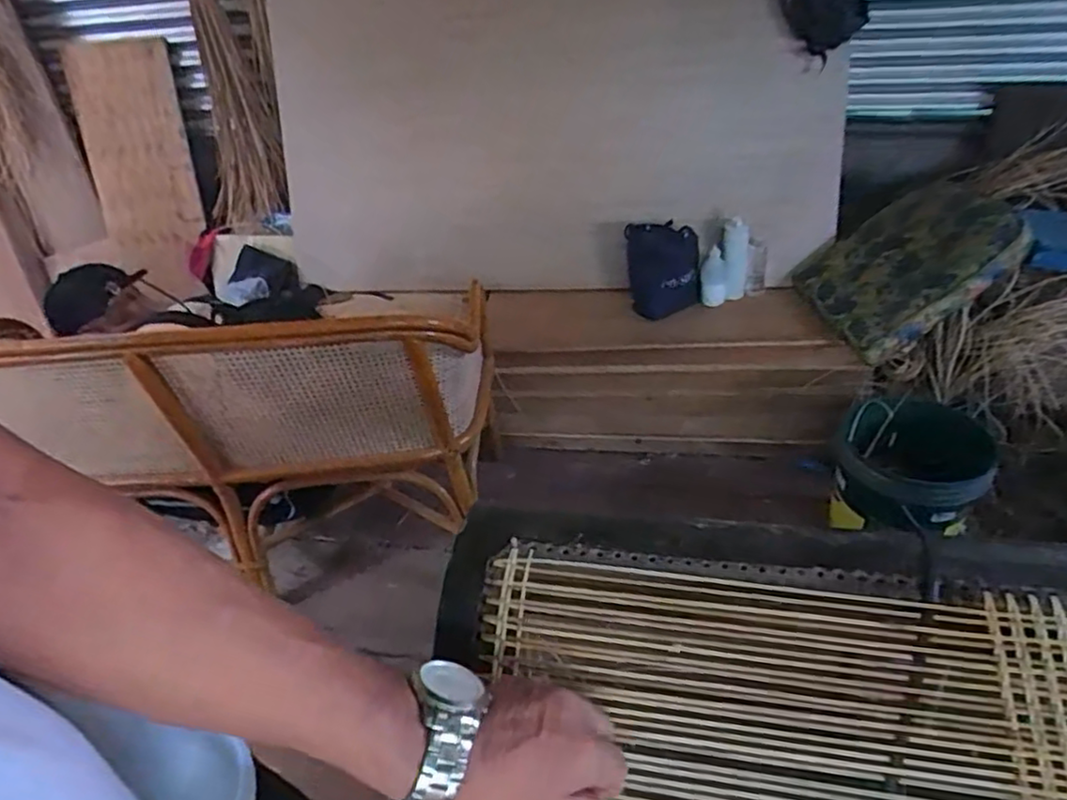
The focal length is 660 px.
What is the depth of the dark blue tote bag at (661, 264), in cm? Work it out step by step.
Edge pixels: (656, 223), (656, 320)
Real size ≈ 27.3 cm
Apparent size = 320 - 223 = 97 px
Distance from the camera = focal length * real size / apparent size = 660 * 27.3 / 97 = 185.8 cm
